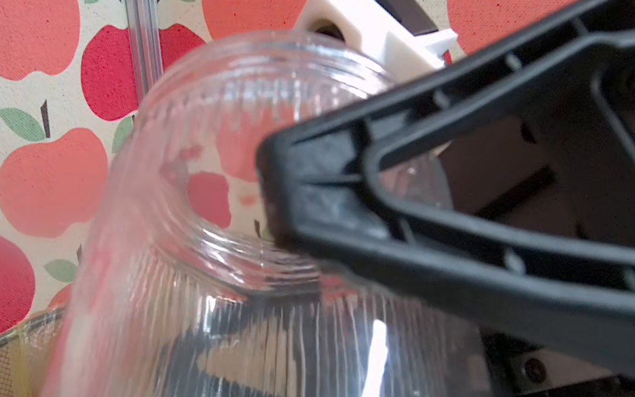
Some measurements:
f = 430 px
Pixel x=464, y=0 lies at roughly 554 millimeters from the camera.
The wall at pixel x=63, y=153 lies at roughly 577 millimeters from the camera.
Pixel x=332, y=5 lies at roughly 132 millimeters from the camera.
Pixel x=29, y=8 lies at roughly 517 millimeters from the camera.
Pixel x=20, y=234 lies at roughly 518 millimeters from the camera.
